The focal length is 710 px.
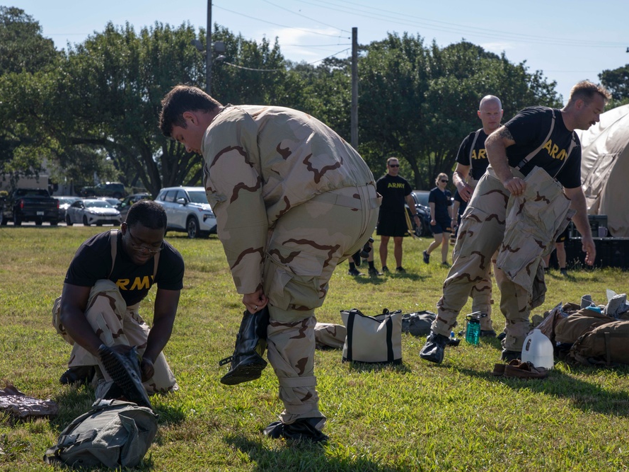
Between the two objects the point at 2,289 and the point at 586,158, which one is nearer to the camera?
the point at 2,289

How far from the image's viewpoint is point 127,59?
1377 inches

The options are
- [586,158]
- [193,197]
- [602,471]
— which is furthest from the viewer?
[193,197]

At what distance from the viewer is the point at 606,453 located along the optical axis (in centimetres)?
345

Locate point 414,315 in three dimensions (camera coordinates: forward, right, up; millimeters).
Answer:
(6796, 959, -763)

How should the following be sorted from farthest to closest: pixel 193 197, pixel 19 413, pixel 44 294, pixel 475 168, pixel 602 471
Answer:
pixel 193 197 > pixel 44 294 > pixel 475 168 > pixel 19 413 > pixel 602 471

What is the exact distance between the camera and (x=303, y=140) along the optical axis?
11.1 ft

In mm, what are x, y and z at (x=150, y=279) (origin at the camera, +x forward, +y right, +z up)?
(4386, -1004, -268)

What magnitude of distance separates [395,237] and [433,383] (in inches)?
306

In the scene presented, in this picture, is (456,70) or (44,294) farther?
(456,70)

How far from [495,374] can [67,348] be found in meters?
3.35

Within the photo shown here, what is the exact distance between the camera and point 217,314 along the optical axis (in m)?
7.85

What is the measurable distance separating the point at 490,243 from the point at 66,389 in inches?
126

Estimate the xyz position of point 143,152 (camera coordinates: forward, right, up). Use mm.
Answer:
(37200, -8845, 4333)

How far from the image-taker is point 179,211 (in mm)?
23021

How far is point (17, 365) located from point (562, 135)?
4383 mm

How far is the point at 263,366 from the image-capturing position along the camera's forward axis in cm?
350

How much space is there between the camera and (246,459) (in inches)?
133

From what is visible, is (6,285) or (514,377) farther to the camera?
(6,285)

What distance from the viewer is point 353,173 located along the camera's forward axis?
3519 mm

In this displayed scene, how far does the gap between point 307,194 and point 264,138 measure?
345mm

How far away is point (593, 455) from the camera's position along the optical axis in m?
3.43

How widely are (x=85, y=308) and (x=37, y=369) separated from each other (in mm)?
1209
